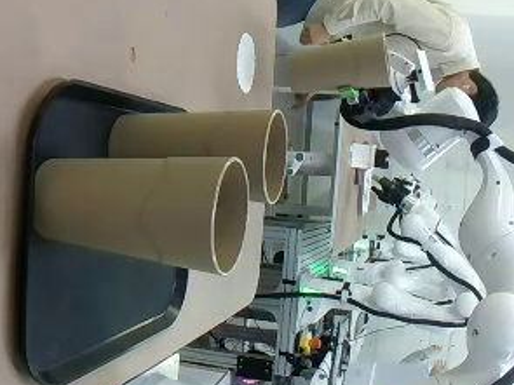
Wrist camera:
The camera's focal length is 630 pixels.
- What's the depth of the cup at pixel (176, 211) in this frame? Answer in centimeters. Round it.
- 43 cm
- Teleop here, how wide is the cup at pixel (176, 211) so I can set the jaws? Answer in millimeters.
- 72 mm
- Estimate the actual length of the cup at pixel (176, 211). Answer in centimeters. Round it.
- 17 cm
